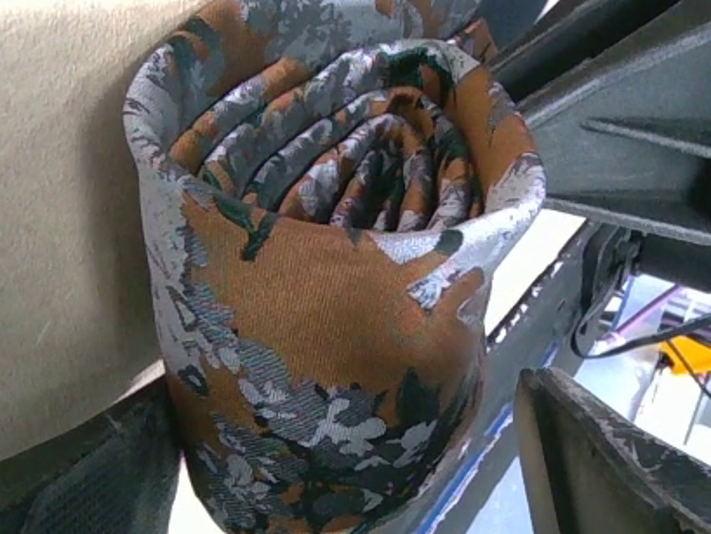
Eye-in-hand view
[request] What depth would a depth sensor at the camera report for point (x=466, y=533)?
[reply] Somewhere near 39.5 centimetres.
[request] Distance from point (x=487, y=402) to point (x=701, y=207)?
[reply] roughly 18.9 centimetres
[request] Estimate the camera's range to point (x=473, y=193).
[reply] 14.0 centimetres.
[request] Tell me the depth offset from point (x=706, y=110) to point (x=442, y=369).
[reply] Roughly -5.7 centimetres.
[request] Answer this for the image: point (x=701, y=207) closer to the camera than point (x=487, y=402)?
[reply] Yes
